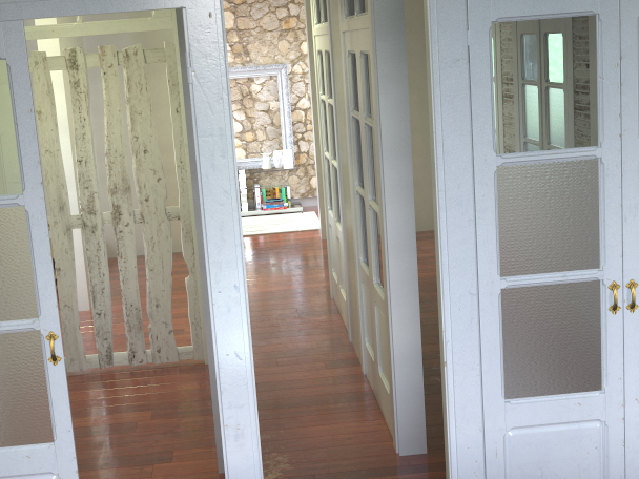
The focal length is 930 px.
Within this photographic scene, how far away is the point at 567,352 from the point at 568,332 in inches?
2.9

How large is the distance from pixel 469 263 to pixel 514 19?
2.73 feet

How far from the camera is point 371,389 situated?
5539mm

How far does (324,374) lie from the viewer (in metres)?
5.83

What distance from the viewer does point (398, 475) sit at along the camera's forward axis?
445 centimetres

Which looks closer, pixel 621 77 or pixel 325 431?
pixel 621 77

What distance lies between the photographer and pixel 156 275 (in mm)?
6047

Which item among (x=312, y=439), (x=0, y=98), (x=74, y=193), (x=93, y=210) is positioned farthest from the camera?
(x=74, y=193)

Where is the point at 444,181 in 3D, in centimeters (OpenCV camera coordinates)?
(42, -20, 317)

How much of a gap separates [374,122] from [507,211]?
1336mm

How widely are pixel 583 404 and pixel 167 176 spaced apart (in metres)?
6.65

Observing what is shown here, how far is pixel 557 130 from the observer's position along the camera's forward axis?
10.5ft

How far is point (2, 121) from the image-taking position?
300cm

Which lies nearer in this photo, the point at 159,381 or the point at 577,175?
the point at 577,175

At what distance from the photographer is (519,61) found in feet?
10.3

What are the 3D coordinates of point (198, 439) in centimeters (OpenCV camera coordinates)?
(-65, 107, 498)

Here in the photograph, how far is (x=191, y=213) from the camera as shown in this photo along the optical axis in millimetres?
5934

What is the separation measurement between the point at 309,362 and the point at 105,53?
7.74ft

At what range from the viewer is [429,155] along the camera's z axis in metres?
9.65

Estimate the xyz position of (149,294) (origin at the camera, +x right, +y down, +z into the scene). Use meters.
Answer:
(-1.11, 0.36, 6.07)

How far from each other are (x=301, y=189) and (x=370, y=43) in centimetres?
734

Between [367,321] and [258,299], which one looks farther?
[258,299]

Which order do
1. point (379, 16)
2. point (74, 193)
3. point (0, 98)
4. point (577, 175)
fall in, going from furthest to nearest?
point (74, 193) → point (379, 16) → point (577, 175) → point (0, 98)
